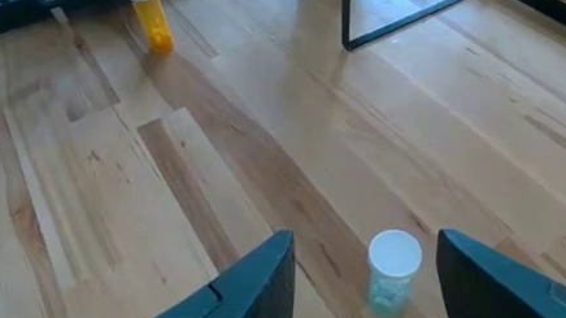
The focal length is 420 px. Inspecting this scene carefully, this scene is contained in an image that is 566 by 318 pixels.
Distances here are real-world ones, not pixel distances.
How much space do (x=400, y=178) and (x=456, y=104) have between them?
9.7 centimetres

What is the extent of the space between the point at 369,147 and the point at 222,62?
174 millimetres

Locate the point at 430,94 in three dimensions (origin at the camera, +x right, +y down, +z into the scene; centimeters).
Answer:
(13.0, -5.7, 36.0)

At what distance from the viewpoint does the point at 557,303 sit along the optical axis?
0.06 m

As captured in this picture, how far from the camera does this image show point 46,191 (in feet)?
1.10

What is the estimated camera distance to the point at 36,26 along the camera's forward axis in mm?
487

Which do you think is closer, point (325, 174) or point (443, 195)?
point (443, 195)

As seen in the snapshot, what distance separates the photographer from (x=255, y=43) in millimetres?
432

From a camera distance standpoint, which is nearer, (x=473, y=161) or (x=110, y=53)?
(x=473, y=161)

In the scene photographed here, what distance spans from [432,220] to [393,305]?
7.5cm

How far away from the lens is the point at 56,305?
0.27 metres

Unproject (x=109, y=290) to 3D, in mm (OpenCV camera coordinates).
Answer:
(-108, 83, 276)

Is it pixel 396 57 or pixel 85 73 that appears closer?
pixel 396 57

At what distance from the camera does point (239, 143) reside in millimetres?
346

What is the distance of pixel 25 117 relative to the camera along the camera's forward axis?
393 millimetres

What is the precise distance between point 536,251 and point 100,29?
462mm

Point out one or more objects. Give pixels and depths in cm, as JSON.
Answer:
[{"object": "pale green bottle", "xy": [392, 270], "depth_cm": 19.7}]

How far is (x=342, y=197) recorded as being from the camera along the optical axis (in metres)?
0.30
